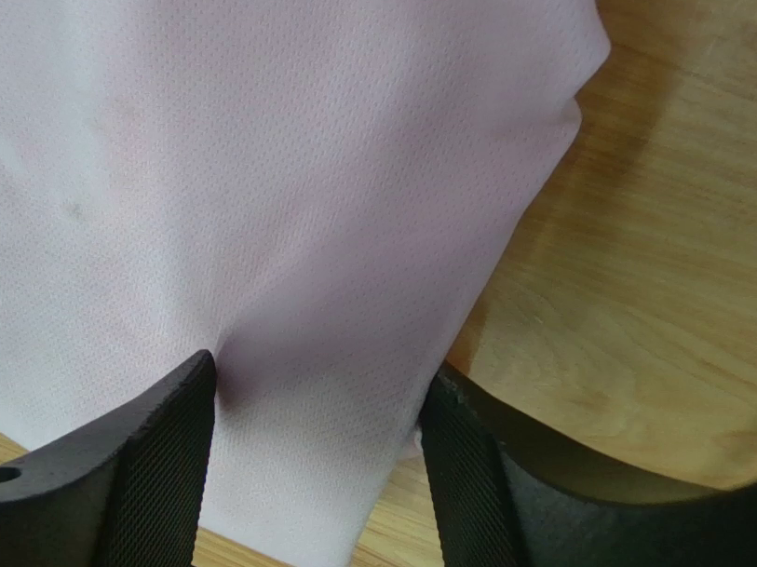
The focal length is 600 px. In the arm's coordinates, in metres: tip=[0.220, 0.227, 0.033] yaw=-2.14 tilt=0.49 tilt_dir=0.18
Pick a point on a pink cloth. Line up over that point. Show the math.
Pink cloth: at (107, 158)
Going straight down, the gripper lands at: (318, 352)
Error right in the image: about -0.062 m
Error up in the image: about 0.040 m
Image right, in the arm's axes = (cos(yaw), sin(yaw)) = (cos(-2.14), sin(-2.14)) = (-0.539, -0.842)
Image up, in the arm's axes = (-sin(yaw), cos(yaw)) = (0.842, -0.539)
Move = error right * image right + error up * image up = -0.062 * (-0.539, -0.842) + 0.040 * (0.842, -0.539) = (0.067, 0.031) m
New position = tip + move = (0.220, 0.227) + (0.067, 0.031) = (0.287, 0.258) m
Length of the move = sqrt(0.067^2 + 0.031^2) = 0.074 m
Lined up before moving (within 0.02 m)? 0.074 >= 0.02, so no
